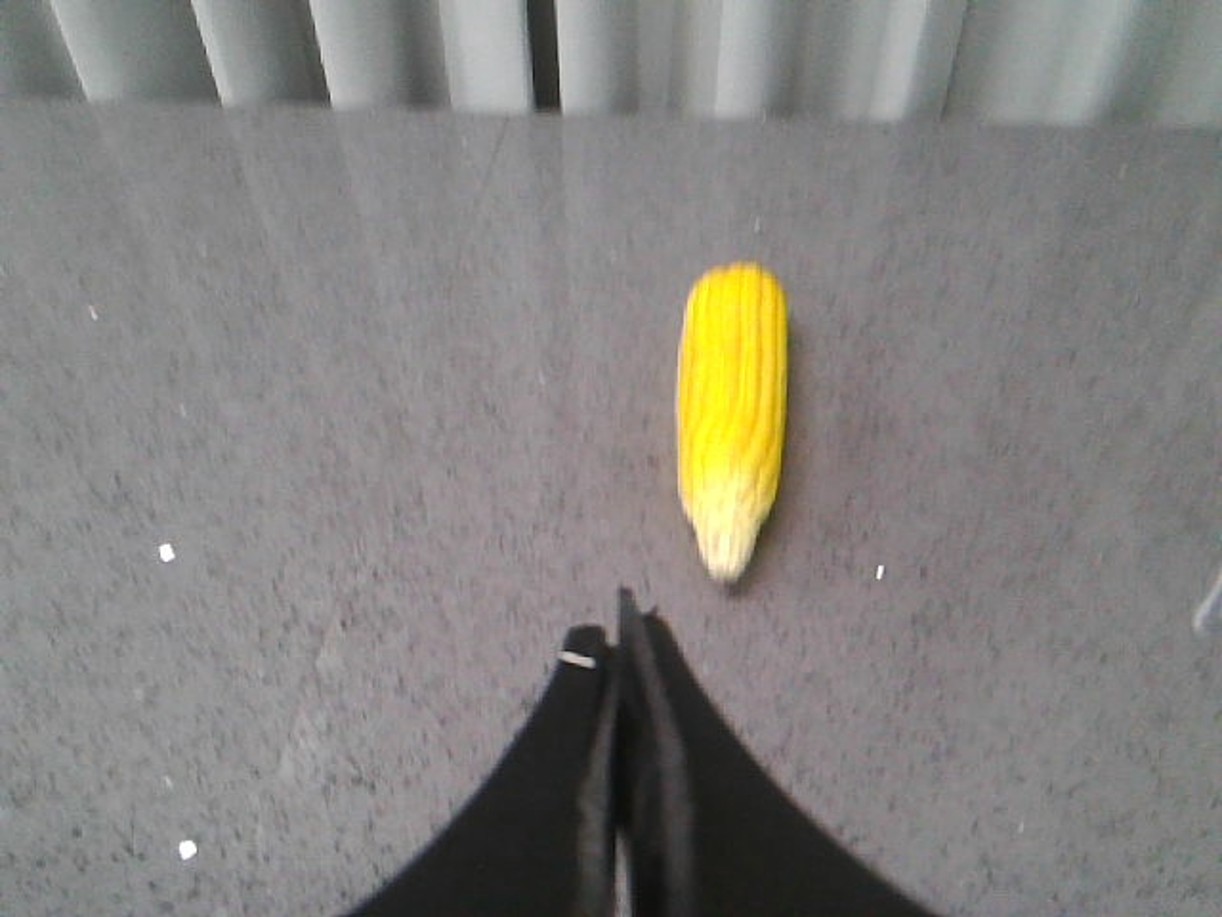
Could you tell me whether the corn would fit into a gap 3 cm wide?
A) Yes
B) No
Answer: B
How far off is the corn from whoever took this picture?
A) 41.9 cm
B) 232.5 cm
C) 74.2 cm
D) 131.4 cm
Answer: A
